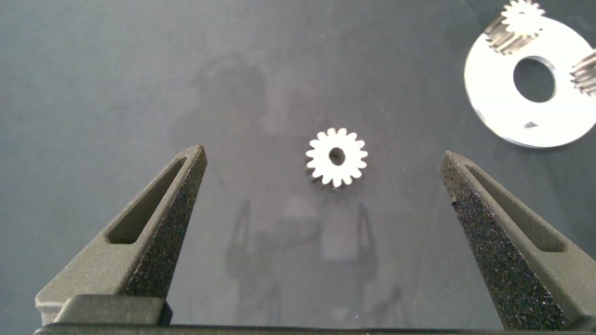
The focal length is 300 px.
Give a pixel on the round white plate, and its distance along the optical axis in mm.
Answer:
(507, 116), 289 mm

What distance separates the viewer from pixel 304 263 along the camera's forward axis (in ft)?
0.87

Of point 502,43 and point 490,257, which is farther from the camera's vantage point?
point 502,43

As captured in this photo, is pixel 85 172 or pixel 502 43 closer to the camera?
pixel 85 172

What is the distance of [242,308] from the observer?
0.26 m

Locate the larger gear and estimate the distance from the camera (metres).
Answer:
(336, 158), 0.260 metres

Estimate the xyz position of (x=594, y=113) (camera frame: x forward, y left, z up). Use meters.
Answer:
(0.293, -0.290, 0.052)

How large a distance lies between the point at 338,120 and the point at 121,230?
23.1cm

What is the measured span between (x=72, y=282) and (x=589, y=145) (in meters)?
0.41

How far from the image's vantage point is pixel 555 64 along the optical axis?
30.0 cm

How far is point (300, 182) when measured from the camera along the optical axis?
0.28 metres

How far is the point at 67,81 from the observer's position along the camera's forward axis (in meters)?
0.28

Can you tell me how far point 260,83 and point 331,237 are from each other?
159 millimetres

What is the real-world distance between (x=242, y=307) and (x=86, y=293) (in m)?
0.21

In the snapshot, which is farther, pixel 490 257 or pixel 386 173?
pixel 386 173

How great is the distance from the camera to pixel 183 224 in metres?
0.10

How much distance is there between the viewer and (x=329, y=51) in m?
0.30

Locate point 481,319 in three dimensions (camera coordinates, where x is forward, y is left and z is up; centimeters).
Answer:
(26.4, -16.3, -13.5)

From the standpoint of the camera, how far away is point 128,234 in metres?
0.08
